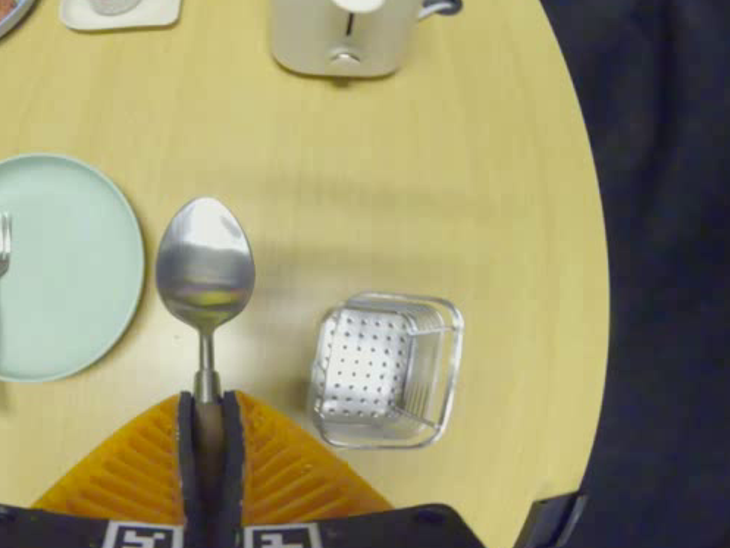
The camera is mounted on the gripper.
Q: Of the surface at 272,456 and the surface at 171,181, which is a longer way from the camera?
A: surface at 171,181
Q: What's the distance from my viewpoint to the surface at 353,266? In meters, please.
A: 0.379
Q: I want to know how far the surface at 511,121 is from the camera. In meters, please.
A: 0.441
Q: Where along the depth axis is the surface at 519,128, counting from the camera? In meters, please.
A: 0.441
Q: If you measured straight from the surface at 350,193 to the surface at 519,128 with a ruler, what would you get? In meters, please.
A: 0.200
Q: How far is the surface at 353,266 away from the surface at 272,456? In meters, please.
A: 0.274
